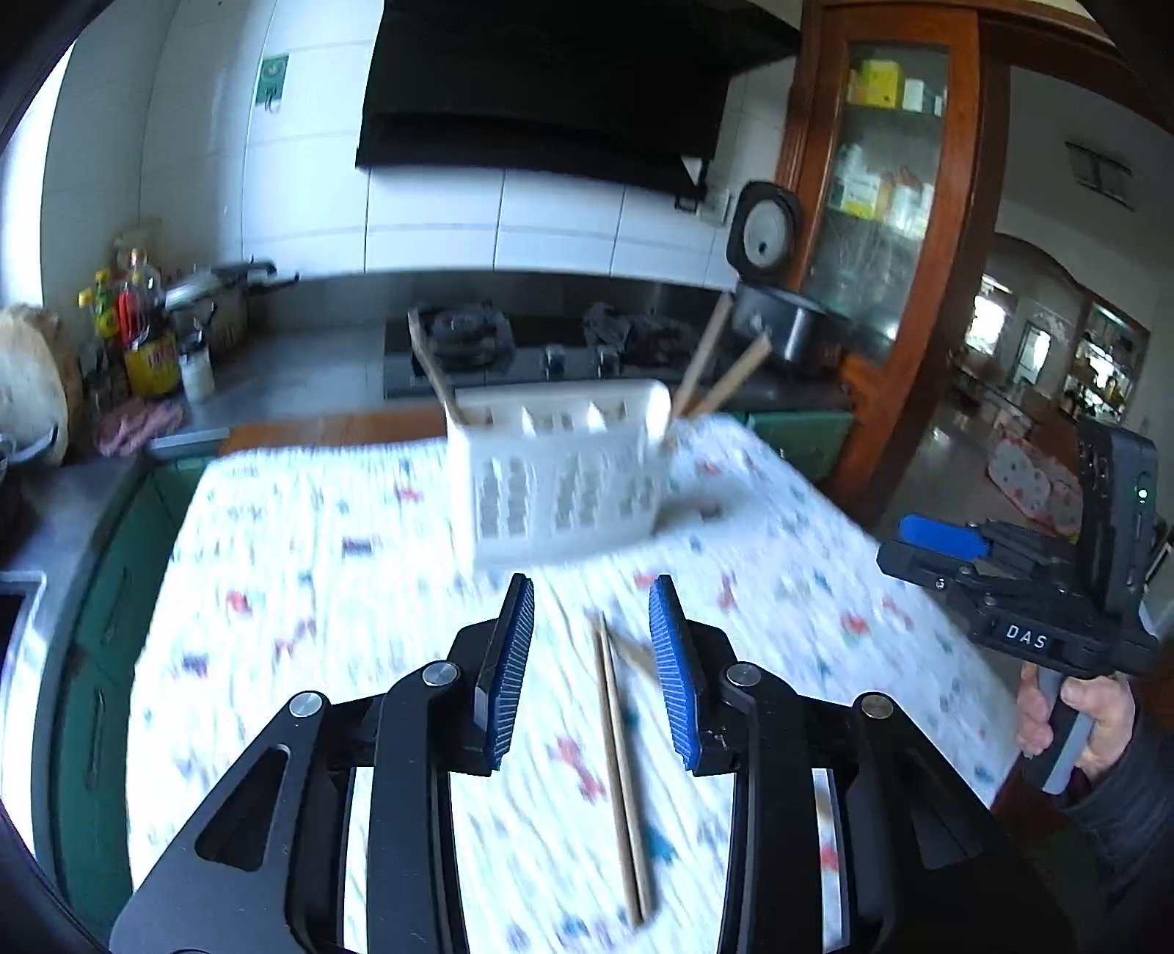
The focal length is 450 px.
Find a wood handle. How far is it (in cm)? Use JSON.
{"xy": [454, 415], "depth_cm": 29.1}
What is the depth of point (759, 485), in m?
0.57
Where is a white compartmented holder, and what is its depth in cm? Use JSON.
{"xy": [556, 472], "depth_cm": 34.5}
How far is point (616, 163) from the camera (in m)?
0.95
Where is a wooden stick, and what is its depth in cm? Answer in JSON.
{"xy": [760, 349], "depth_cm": 30.6}
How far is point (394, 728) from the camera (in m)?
0.06
